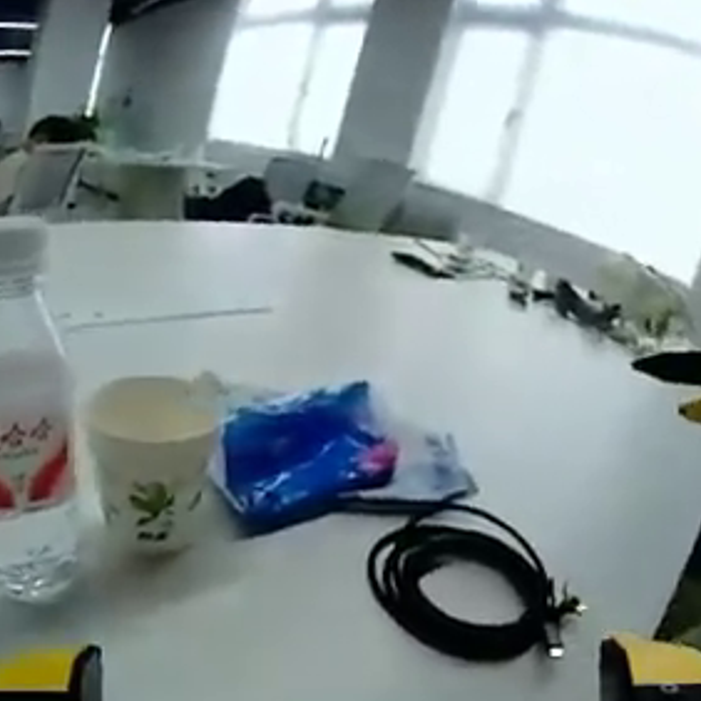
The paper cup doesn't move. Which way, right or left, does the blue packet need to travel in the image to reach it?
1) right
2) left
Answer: 2)
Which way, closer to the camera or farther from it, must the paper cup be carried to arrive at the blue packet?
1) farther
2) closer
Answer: 1)
